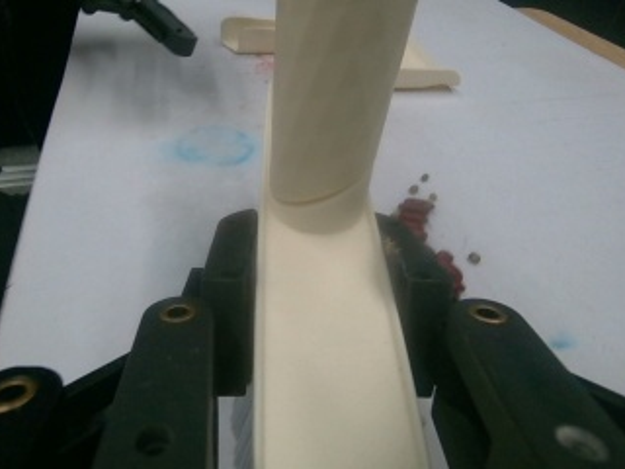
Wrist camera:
### Tell me the distance between the camera and the surface at (458, 354).
A) 14.6 cm B) 6.8 cm
B) 6.8 cm

### Tell me the distance between the camera and the surface at (157, 124).
A) 27.8 cm B) 13.7 cm
A) 27.8 cm

### Tell me the distance between the camera and the brush at (331, 294).
A) 17.0 cm B) 12.0 cm C) 24.0 cm D) 8.5 cm
D) 8.5 cm

### Tell me the distance between the camera and the surface at (329, 124).
A) 18.0 cm B) 39.5 cm C) 86.7 cm D) 8.2 cm
D) 8.2 cm

### Tell me the distance between the camera and the surface at (116, 380).
A) 27.5 cm B) 13.6 cm C) 55.6 cm D) 6.7 cm
D) 6.7 cm

### Tell me the distance between the camera and the surface at (415, 85).
A) 103.0 cm B) 34.0 cm C) 179.1 cm D) 59.2 cm
B) 34.0 cm

